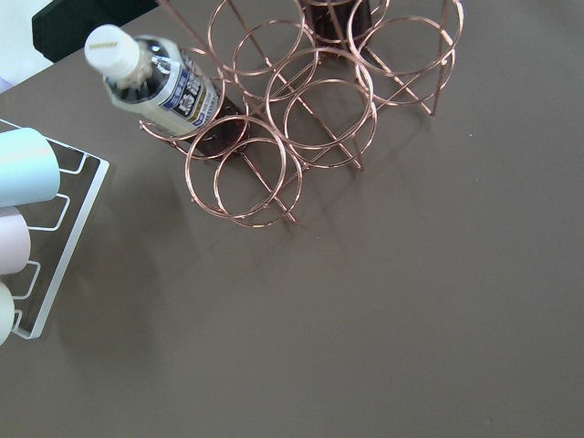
I want the one farther from the camera, pixel column 43, row 167 or pixel column 50, row 17. Tell me briefly.
Pixel column 50, row 17.
Which is more close to camera, pixel column 123, row 89 or pixel column 58, row 221? Tell me briefly.
Pixel column 123, row 89 is closest.
Pixel column 517, row 213 or pixel column 72, row 23, which one's closer? Tell me briefly.
Pixel column 517, row 213, I think.
depth from camera for pixel column 384, row 376
Answer in mm. Tell me briefly.
406 mm, roughly.
Can you measure pixel column 50, row 17 to pixel column 123, row 89? Answer in mm. Tell me briefly.
I'd say 322 mm.
